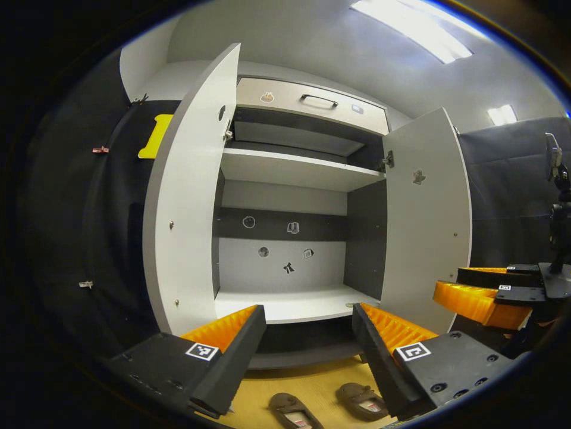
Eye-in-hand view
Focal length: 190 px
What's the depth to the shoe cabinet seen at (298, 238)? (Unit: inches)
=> Approx. 27.5 inches.
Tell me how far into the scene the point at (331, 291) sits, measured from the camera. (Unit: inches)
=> Approx. 24.5 inches.
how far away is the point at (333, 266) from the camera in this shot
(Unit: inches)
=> Approx. 28.0 inches.
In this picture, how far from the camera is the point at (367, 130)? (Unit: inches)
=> Approx. 20.5 inches.
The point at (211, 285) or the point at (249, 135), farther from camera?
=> The point at (249, 135).
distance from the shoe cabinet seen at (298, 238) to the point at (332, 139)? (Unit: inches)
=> Approx. 17.0 inches.
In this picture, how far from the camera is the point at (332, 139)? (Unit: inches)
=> Approx. 24.5 inches.
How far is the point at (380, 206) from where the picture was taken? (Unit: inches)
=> Approx. 21.4 inches.
